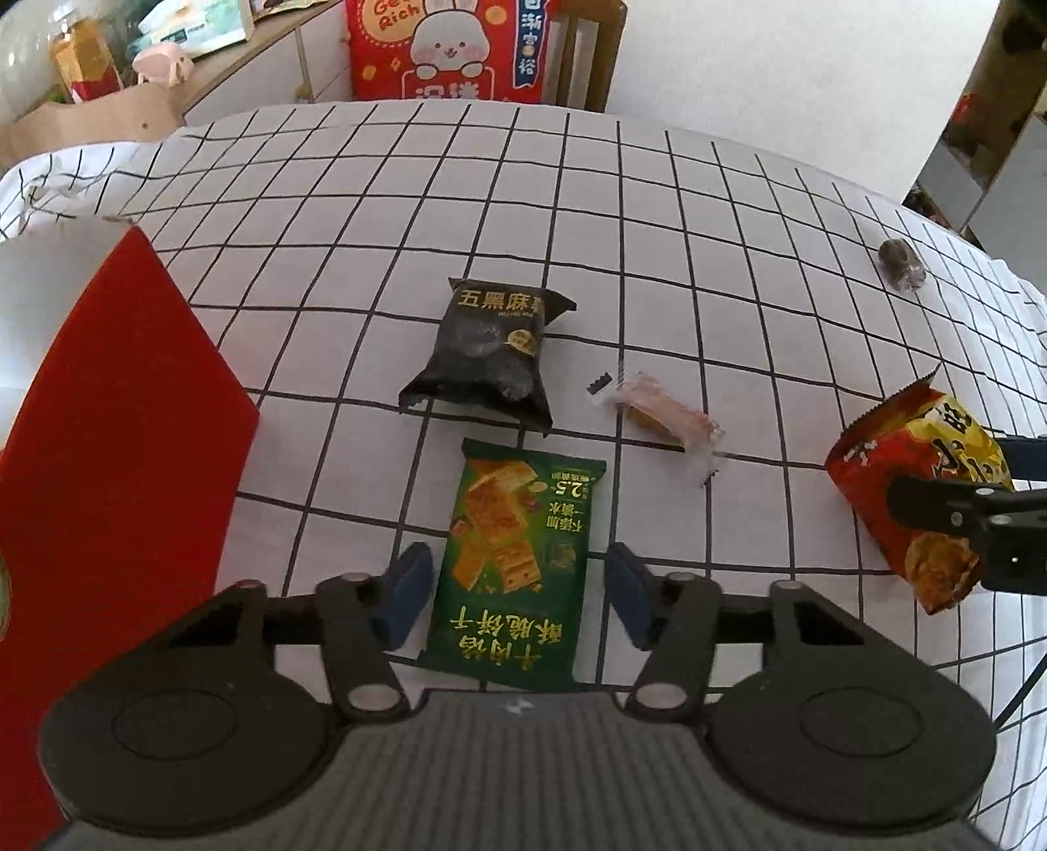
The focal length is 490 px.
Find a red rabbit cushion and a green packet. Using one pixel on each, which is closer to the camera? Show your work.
Red rabbit cushion: pixel (409, 48), depth ≈ 59.6 cm
Green packet: pixel (507, 610), depth ≈ 14.8 cm
Compare the depths: 14.8 < 59.6
Closer: green packet
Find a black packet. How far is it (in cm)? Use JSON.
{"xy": [492, 326], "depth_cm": 17.9}
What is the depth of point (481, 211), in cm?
25.1
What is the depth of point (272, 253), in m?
0.234
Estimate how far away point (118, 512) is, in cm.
10.2
